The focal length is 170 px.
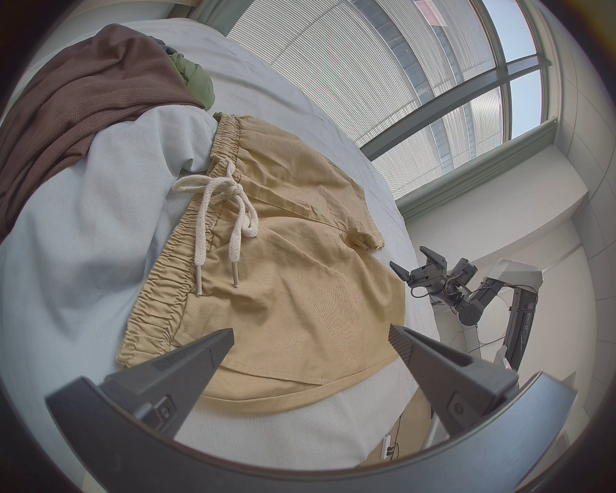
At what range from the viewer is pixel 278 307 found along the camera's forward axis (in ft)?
0.534

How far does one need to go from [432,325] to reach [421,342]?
99.4 cm

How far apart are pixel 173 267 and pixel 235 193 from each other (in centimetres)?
8.0

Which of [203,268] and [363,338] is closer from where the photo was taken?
[203,268]

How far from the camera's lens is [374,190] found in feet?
2.501

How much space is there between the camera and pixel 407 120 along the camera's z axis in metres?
0.948

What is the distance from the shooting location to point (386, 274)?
0.348 meters

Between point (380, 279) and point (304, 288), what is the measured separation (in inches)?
8.69

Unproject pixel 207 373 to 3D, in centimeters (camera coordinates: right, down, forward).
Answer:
(-4.9, 6.2, 6.2)

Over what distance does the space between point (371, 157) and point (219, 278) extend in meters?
1.503

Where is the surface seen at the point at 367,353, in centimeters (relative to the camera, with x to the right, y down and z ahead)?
(10.0, 17.7, 23.8)

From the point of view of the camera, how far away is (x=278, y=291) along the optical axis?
0.169 metres

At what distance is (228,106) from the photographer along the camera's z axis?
222 millimetres

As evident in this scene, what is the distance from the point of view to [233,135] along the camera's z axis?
0.167 m

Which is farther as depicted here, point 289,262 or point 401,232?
point 401,232

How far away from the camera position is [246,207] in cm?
14.6

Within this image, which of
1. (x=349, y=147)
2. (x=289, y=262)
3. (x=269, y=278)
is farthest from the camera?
(x=349, y=147)

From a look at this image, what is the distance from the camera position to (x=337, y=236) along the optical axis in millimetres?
263

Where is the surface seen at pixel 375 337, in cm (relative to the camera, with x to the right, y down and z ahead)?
(12.9, 16.9, 27.6)

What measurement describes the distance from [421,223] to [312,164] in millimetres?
1871

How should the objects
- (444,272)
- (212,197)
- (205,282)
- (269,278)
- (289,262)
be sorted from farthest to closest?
(444,272) → (289,262) → (269,278) → (212,197) → (205,282)

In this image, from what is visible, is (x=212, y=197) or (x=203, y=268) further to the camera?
(x=212, y=197)

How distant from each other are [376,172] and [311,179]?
1.057m
